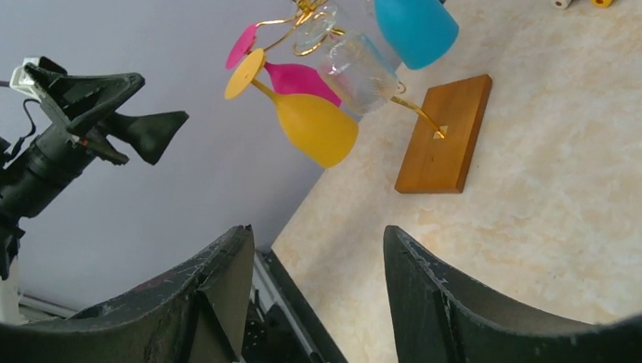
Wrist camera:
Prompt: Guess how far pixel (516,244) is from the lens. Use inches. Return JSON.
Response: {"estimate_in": 20}

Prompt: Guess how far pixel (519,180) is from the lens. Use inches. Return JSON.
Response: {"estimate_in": 21}

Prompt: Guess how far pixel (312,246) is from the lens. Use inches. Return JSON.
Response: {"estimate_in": 31}

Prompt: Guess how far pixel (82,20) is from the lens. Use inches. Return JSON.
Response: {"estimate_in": 27}

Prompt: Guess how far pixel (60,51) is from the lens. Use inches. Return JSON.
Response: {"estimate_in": 27}

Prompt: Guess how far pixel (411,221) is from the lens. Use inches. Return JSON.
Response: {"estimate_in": 25}

